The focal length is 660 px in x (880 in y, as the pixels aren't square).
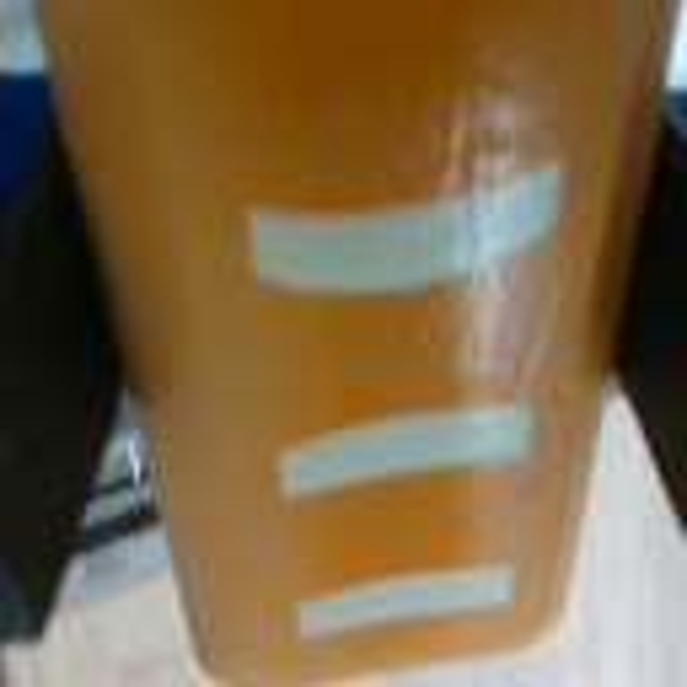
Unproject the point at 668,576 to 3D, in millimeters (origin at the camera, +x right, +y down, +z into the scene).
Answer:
(174, 95, 360)

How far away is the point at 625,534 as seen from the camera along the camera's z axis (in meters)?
0.34

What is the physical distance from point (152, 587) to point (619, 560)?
0.24 metres

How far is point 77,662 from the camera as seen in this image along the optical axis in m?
0.33

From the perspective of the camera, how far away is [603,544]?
1.134 ft

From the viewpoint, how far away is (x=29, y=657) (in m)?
0.32

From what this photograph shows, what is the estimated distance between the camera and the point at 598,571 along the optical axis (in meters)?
0.35

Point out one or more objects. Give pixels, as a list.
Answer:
- bread (378,324)

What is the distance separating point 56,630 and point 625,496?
28.4 cm

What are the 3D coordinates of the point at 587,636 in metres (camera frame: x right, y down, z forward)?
(0.133, 0.121, 0.366)

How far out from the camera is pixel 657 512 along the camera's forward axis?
0.34 m

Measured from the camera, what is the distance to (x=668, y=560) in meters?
0.36

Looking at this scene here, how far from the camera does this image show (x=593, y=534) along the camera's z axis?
342 millimetres
